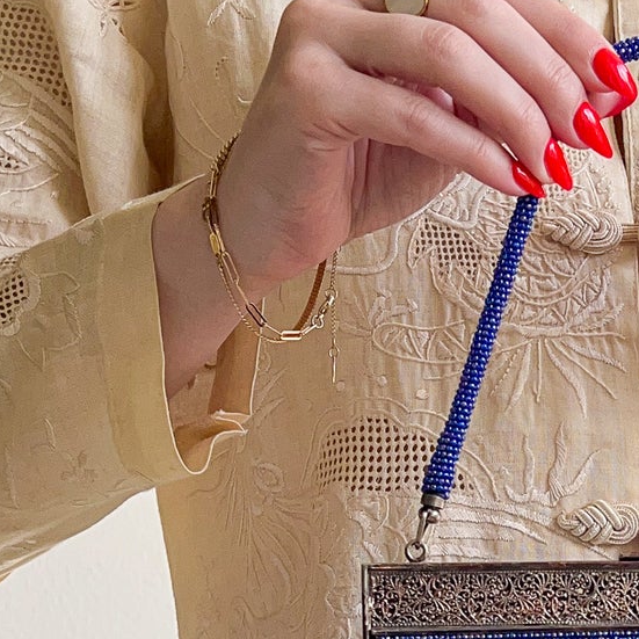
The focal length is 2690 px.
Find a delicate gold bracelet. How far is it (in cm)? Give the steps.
Position in the image: (237, 285)
Endpoints: (205, 195), (309, 333)
Size in pixels = √((309 − 205)² + (333 − 195)²) = 173 px
Physical size ≈ 5.3 cm
Depth = focal length × physical size ÷ size in pixels = 2690 × 5.3 ÷ 173 = 82.4 cm
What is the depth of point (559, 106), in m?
0.763
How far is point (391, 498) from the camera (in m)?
0.852
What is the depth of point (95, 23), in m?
0.890
